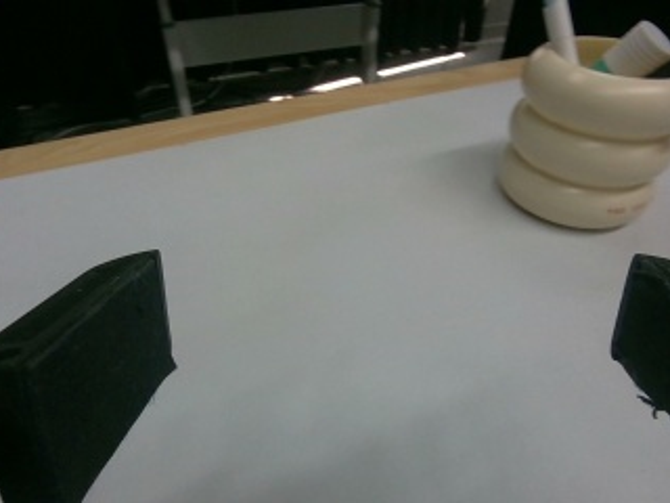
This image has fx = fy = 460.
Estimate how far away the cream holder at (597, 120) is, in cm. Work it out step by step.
Actual span ≈ 9.2 cm
Opposite edges: (565, 224), (618, 76)
Span in the image = √((618 - 565)² + (224 - 76)²) = 157 px
Depth = focal length × actual span / span in the image = 460 × 9.2 / 157 = 27.0 cm
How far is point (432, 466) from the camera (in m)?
0.182
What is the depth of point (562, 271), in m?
0.272
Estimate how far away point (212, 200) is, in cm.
31.9
